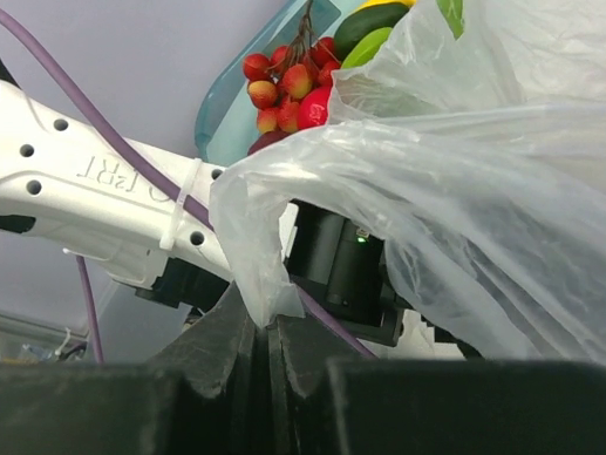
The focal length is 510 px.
### how far is it the spot at pixel <34, 5> to the spot at pixel <169, 58>
I need it in centimetres. Roughly is fine. Say it as you would aloud.
twenty centimetres

### How far away does the spot at pixel <351, 21> sit from the point where this was shot? I need it in centimetres. Roughly is fine. Say it as you would aloud.
sixty centimetres

### In terms of depth, which comes first from the camera: the spot at pixel <169, 58> or the spot at pixel <300, 264>?
the spot at pixel <300, 264>

### The spot at pixel <351, 21> and the spot at pixel <84, 150>: distance? I need it in centimetres. Roughly is fine. Say it as you would aloud.
forty-three centimetres

